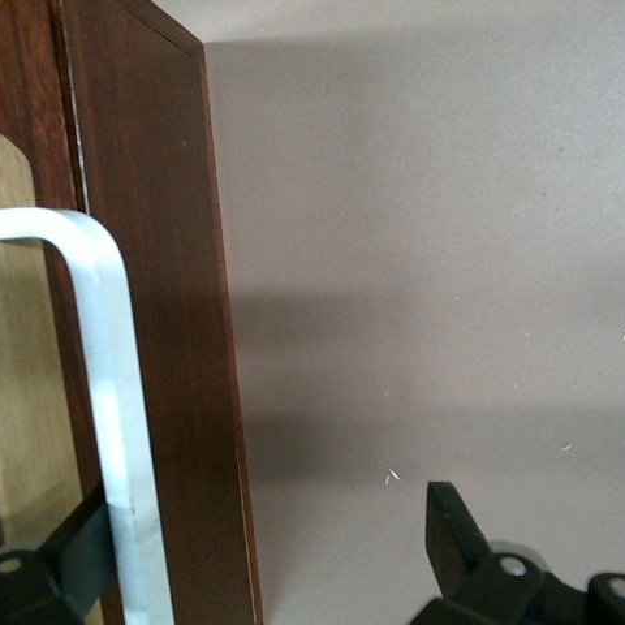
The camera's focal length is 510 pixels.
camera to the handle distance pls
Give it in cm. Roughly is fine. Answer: Looks like 12 cm.
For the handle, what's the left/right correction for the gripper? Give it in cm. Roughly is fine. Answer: That's 4 cm left.
